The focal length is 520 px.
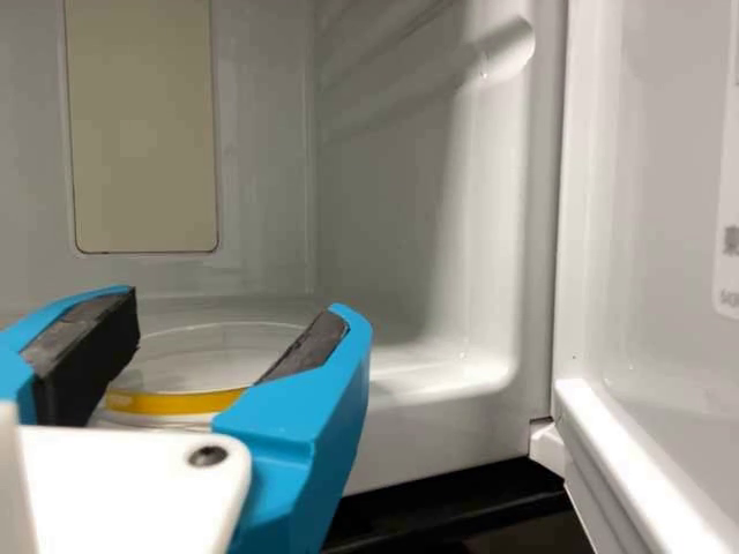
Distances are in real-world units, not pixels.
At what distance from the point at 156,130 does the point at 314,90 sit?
0.418ft

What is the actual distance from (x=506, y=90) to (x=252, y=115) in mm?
257

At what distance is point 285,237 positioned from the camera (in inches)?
17.11

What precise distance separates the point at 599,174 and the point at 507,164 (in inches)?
2.19

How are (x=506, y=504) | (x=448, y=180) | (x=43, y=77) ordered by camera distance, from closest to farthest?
(x=506, y=504) < (x=448, y=180) < (x=43, y=77)

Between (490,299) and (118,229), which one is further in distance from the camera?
(118,229)

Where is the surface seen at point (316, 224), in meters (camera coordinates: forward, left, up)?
(0.440, 0.044, 0.043)

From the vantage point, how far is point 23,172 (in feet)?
1.20

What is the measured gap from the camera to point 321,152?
0.42m

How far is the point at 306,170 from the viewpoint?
435 millimetres

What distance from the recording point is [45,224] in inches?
14.68

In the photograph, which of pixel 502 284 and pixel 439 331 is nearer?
pixel 502 284

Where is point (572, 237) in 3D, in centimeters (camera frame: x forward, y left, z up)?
(17.0, -6.6, 1.2)

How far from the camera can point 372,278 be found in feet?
1.13

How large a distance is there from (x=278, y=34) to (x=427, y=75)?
0.20 meters

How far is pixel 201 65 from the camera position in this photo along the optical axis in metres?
0.39

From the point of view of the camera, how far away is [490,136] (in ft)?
0.72

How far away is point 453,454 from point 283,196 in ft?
0.94

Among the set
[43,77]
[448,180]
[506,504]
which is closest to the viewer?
[506,504]

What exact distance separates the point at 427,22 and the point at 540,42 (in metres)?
0.09

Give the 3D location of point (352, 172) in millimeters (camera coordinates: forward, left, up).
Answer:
(369, 11, 73)

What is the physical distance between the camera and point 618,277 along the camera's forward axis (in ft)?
0.49

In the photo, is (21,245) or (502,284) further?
(21,245)
